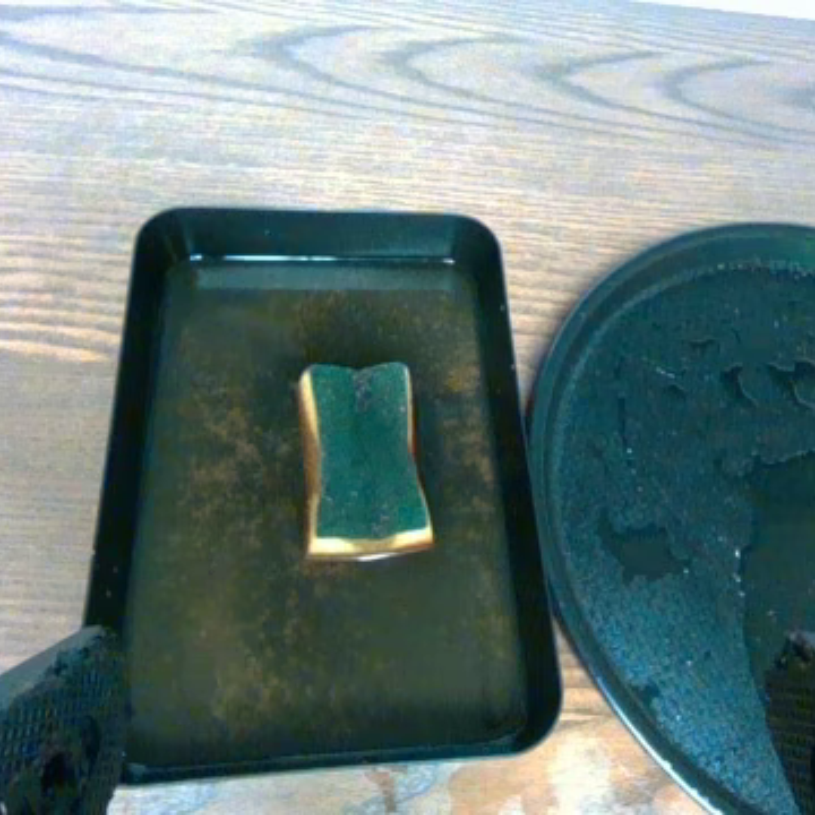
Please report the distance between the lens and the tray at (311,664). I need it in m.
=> 0.318 m.
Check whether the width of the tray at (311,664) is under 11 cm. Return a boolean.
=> False
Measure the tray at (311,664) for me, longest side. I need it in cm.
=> 26.7 cm.
